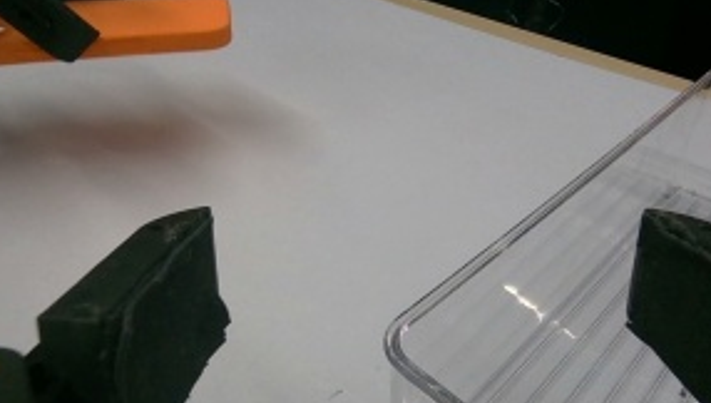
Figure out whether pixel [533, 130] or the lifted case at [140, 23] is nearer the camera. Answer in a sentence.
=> The lifted case at [140, 23] is in front.
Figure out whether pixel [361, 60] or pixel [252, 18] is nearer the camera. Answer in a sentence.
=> Pixel [361, 60] is in front.
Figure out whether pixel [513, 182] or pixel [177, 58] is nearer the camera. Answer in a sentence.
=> Pixel [513, 182] is in front.
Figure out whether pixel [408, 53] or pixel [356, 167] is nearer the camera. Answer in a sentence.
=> Pixel [356, 167] is in front.
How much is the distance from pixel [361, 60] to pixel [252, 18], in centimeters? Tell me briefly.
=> Just about 15.0 cm.
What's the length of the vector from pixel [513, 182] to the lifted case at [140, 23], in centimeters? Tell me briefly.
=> Approximately 22.3 cm.
